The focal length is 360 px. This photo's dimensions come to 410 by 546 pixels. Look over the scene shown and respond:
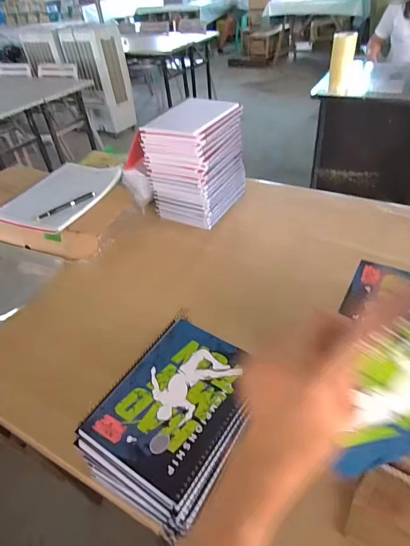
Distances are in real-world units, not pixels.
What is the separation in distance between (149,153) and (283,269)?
43.3cm

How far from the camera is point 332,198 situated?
911 mm

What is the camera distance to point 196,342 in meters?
0.523

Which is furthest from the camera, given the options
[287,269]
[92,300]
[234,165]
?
[234,165]

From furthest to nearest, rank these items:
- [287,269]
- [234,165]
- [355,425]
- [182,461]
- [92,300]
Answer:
[234,165]
[287,269]
[92,300]
[182,461]
[355,425]

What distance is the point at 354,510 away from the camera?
0.421 m

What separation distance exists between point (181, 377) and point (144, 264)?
43.4cm

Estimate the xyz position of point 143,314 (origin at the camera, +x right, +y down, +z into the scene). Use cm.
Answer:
(-13.3, 9.0, 77.3)

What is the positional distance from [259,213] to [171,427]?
0.637 metres

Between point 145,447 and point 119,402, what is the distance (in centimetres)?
7.1

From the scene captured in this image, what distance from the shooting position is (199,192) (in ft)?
2.872

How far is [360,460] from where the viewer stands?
12.05 inches

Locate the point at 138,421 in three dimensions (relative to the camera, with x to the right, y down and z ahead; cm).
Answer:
(-8.1, 18.1, 43.7)

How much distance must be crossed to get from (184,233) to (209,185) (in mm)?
149

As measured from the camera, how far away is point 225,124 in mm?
859

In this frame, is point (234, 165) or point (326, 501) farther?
point (234, 165)

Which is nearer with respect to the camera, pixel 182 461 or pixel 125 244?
pixel 182 461

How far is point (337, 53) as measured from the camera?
2.166 meters

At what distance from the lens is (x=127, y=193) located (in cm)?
99.7

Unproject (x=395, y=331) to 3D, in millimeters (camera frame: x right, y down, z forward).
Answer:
(131, 40, 245)

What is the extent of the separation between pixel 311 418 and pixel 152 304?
1.931ft

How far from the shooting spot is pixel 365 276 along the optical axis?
1.798 feet

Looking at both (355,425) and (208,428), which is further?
(208,428)
